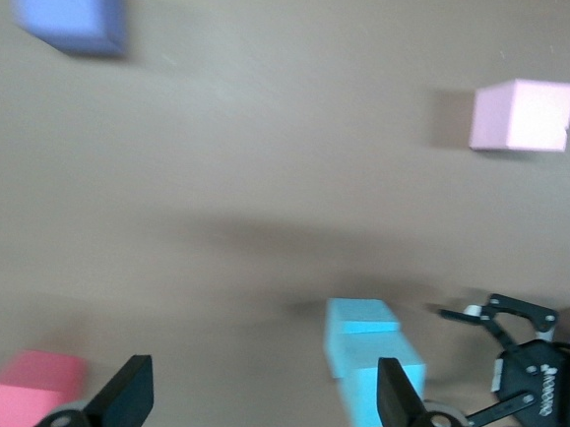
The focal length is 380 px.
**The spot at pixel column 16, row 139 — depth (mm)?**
~371 mm

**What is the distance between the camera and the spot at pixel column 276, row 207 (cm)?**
~40.6 cm

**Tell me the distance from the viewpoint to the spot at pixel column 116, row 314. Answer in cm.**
~41.1 cm

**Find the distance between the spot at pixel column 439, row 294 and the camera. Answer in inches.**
~17.4 in

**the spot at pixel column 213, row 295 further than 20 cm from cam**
yes

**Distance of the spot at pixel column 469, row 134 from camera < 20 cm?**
no

